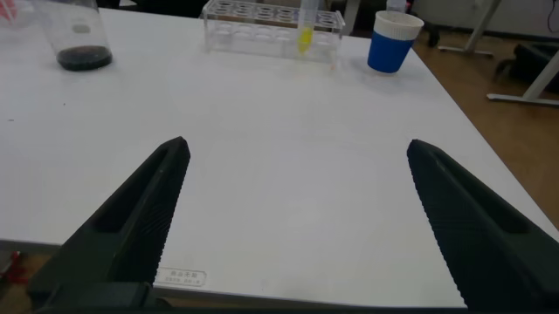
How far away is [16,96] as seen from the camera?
36.3 cm

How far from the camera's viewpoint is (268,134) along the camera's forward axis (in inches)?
14.08

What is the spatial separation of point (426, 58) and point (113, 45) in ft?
8.81

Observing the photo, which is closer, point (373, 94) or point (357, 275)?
point (357, 275)

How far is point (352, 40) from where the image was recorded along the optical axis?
620mm

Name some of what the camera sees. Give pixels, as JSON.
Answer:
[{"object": "beaker", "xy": [83, 35]}]

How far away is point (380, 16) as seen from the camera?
0.47m

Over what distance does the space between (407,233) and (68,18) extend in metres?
0.49

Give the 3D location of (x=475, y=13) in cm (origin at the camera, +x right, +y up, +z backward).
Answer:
(219.3, 162.4, -310.2)

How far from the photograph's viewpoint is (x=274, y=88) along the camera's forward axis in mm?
441

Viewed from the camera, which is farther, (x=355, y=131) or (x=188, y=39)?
(x=188, y=39)

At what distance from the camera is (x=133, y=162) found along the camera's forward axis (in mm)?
302

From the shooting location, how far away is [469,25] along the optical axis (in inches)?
125.39

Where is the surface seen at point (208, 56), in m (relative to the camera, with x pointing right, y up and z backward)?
(-0.122, 0.184, -0.500)

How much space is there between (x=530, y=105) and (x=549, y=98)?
0.966 ft

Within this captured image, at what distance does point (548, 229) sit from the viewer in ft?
0.94

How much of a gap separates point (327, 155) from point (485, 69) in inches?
113.51

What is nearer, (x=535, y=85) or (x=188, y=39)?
(x=188, y=39)
